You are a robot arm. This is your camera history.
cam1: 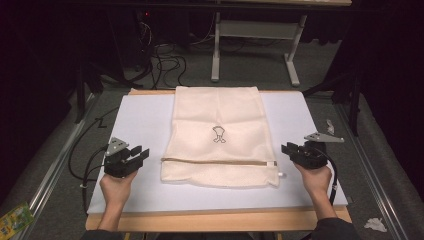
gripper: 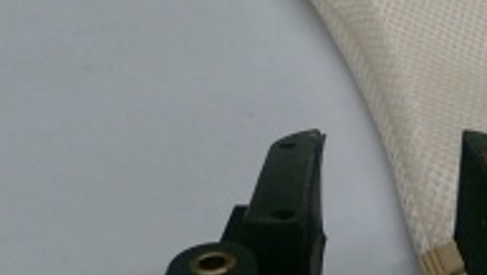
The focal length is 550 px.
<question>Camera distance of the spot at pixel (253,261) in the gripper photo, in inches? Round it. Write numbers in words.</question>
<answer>three inches</answer>
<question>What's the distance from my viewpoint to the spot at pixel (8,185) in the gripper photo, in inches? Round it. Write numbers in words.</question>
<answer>nine inches</answer>
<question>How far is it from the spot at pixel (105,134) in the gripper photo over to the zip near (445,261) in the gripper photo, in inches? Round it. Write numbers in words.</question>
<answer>six inches</answer>
